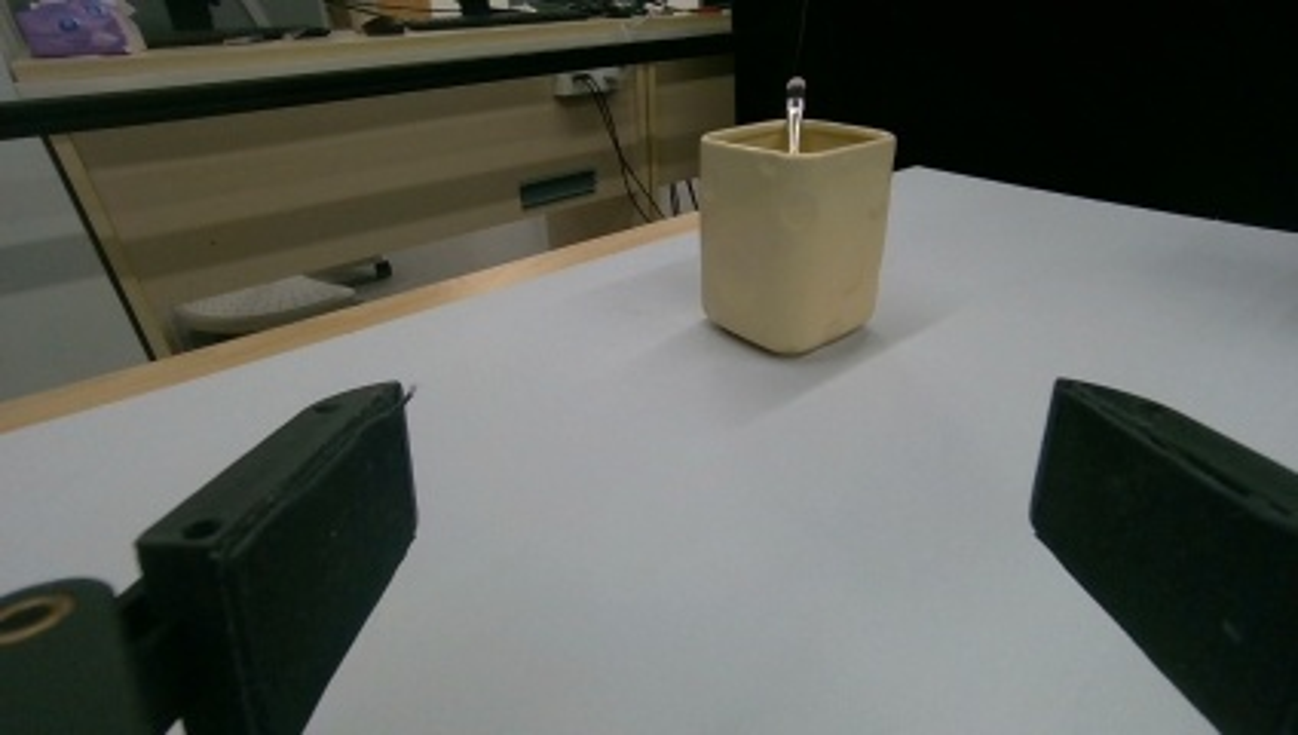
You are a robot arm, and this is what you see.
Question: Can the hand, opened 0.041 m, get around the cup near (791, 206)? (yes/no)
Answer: no

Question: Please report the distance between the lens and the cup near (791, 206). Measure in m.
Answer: 0.32

